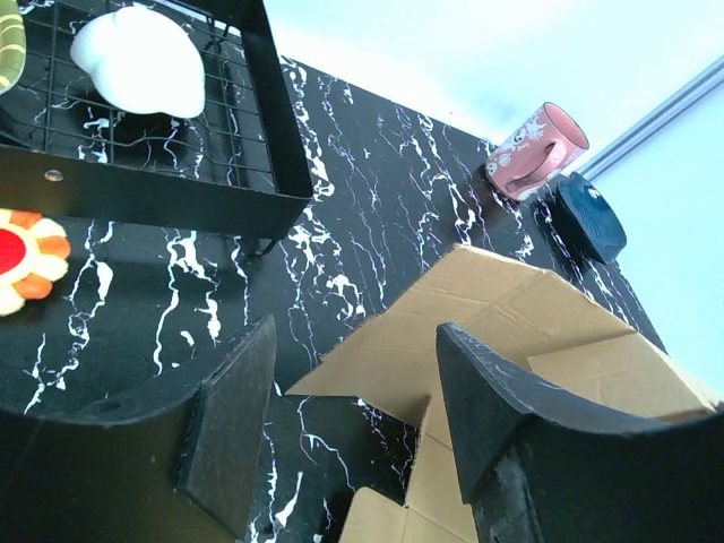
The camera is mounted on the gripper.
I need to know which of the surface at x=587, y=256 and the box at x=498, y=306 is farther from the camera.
the surface at x=587, y=256
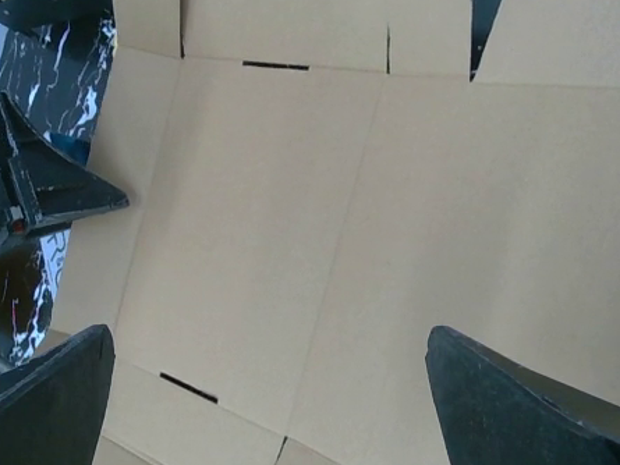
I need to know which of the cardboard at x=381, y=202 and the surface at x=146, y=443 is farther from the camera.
the surface at x=146, y=443
